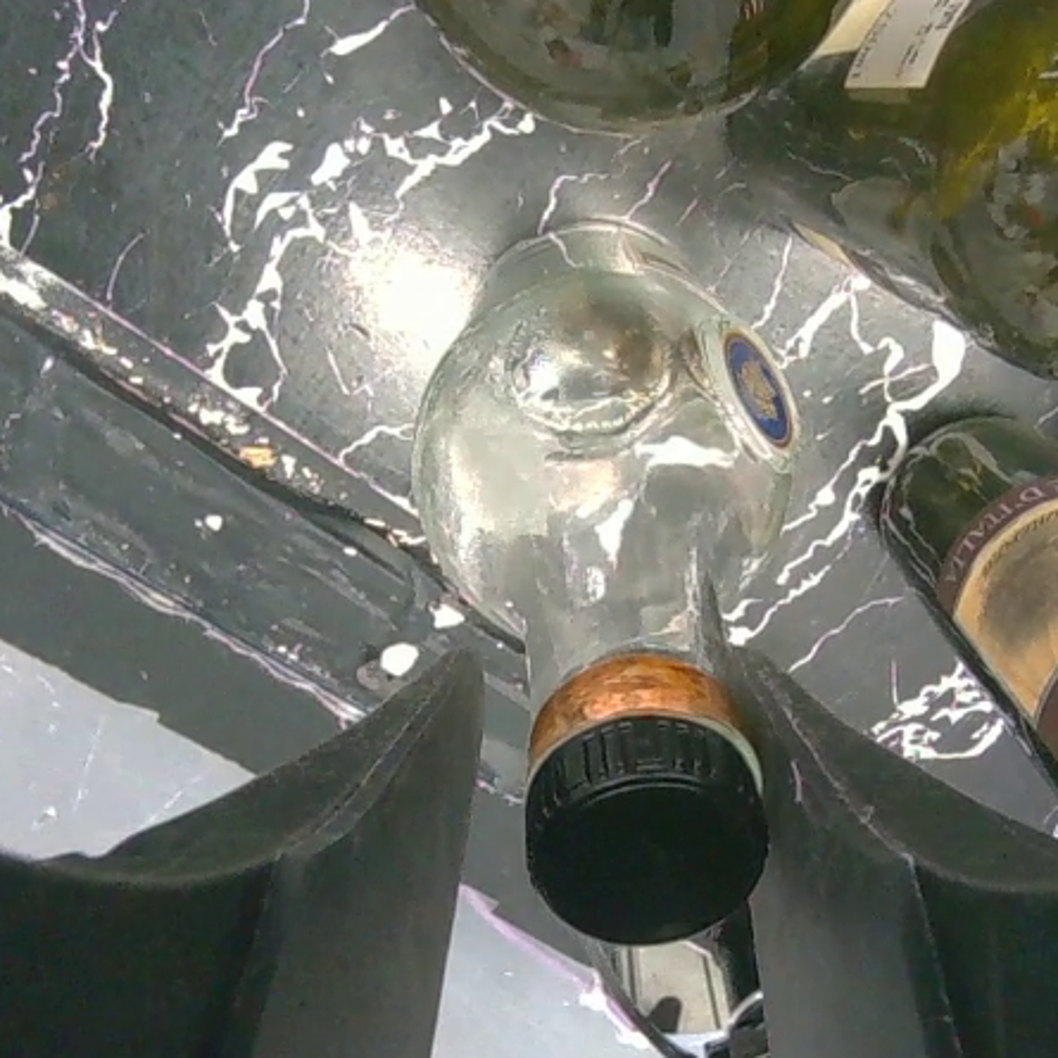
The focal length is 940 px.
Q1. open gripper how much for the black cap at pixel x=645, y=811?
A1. 2.8 cm

